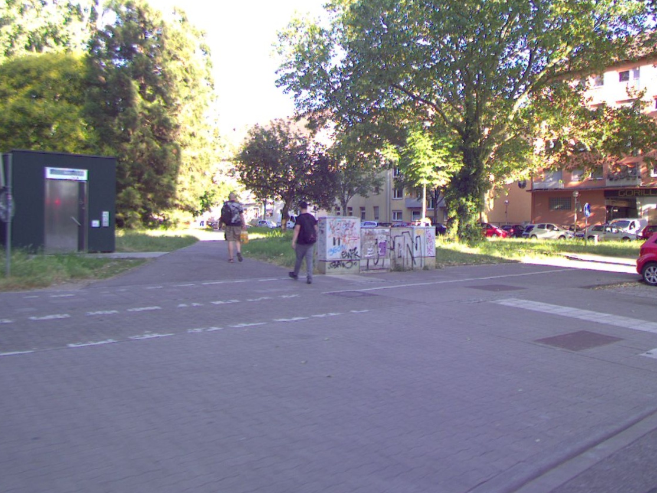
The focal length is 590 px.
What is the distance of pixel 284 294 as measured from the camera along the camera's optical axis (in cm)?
1082

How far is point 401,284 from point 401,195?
61955 millimetres

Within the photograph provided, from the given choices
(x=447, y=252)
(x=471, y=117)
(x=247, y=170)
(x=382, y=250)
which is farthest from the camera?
(x=247, y=170)

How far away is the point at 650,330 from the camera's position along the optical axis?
320 inches

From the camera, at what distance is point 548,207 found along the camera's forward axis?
5804cm

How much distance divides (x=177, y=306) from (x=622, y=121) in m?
33.5

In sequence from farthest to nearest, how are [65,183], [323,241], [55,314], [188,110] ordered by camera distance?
[188,110] > [65,183] > [323,241] > [55,314]

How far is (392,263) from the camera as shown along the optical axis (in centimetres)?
1638

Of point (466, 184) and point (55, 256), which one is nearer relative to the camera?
point (55, 256)

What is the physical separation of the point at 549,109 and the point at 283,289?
96.0 ft

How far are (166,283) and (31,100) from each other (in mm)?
28488

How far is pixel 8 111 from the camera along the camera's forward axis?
110 feet

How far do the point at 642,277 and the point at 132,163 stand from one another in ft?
94.1

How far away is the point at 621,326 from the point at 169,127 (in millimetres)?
31175

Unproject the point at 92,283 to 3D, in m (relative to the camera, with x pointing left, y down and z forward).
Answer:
(4.71, 0.70, 11.99)

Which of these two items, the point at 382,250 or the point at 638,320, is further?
the point at 382,250

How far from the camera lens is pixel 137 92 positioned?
3367 centimetres

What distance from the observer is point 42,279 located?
1182 centimetres

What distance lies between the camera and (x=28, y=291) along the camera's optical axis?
35.6 ft

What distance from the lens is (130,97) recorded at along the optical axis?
1317 inches

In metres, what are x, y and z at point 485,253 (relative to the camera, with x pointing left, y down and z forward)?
(-5.66, 0.24, 20.88)

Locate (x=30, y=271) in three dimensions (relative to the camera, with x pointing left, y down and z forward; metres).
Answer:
(6.07, 0.49, 12.31)

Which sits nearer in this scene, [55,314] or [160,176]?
[55,314]
